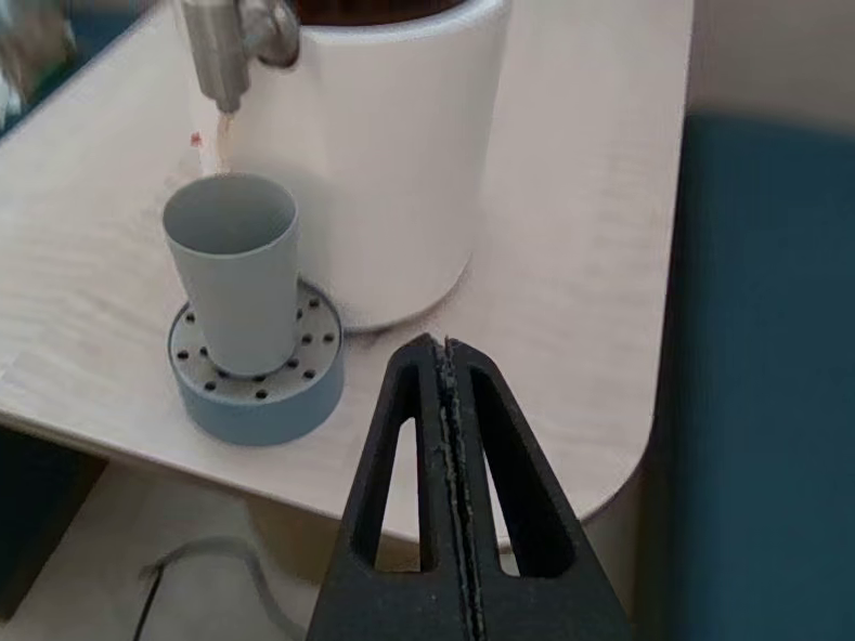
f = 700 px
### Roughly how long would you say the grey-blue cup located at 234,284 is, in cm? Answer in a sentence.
The length of the grey-blue cup located at 234,284 is about 12.6cm.

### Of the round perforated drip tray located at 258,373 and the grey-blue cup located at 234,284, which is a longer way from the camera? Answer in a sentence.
From the camera's viewpoint, the farther of the round perforated drip tray located at 258,373 and the grey-blue cup located at 234,284 is the round perforated drip tray.

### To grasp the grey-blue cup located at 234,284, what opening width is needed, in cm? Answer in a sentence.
The breadth of the grey-blue cup located at 234,284 is about 6.9cm.

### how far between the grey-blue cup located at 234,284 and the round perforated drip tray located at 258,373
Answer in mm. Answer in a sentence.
Taking depth into account, the grey-blue cup located at 234,284 and the round perforated drip tray located at 258,373 are 86mm apart.

